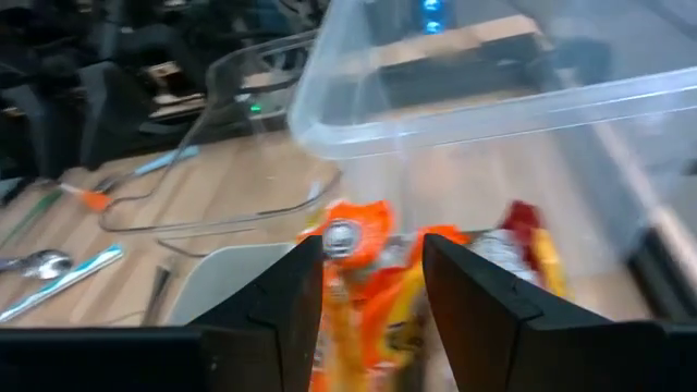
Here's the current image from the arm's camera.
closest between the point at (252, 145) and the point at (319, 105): the point at (319, 105)
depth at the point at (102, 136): 270 mm
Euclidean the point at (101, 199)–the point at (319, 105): 403 mm
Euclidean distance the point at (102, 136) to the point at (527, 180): 339 mm
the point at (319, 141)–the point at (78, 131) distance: 271 mm
